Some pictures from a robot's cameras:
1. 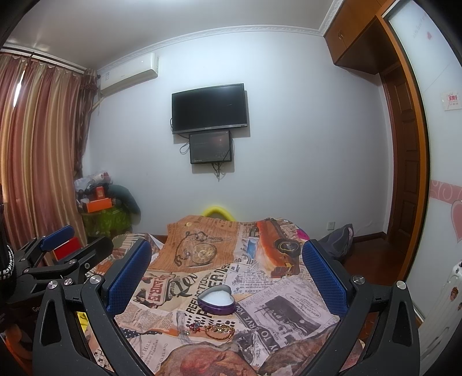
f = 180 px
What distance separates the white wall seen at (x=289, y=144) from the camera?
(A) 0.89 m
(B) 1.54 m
(B) 1.54 m
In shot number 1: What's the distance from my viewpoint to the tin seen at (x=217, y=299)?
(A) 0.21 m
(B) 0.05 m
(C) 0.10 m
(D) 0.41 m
(D) 0.41 m
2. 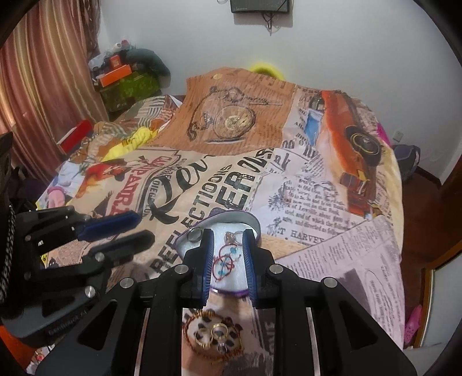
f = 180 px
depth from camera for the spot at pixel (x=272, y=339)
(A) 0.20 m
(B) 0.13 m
(B) 0.13 m
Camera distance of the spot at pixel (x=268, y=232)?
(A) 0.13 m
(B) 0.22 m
(B) 0.22 m
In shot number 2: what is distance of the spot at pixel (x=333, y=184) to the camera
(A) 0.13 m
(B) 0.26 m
(B) 0.26 m
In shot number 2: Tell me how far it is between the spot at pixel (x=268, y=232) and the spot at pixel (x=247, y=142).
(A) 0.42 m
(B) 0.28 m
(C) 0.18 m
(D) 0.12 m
(B) 0.28 m
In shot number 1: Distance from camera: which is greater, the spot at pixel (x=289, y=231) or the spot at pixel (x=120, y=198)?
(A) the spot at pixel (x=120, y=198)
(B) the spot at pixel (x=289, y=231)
(A) the spot at pixel (x=120, y=198)
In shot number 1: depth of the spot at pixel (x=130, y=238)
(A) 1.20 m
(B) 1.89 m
(A) 1.20 m
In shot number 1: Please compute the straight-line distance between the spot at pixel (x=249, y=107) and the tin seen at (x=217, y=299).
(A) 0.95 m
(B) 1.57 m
(B) 1.57 m
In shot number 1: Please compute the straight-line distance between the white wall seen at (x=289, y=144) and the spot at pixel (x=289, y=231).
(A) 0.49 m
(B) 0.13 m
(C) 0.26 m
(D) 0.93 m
(D) 0.93 m
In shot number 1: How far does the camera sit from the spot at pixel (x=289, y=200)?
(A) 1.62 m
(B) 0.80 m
(A) 1.62 m
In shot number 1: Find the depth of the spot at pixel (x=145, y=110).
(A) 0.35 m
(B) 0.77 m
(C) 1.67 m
(C) 1.67 m
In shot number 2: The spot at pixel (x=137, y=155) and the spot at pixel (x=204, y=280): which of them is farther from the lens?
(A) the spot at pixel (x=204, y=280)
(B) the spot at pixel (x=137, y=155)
(B) the spot at pixel (x=137, y=155)
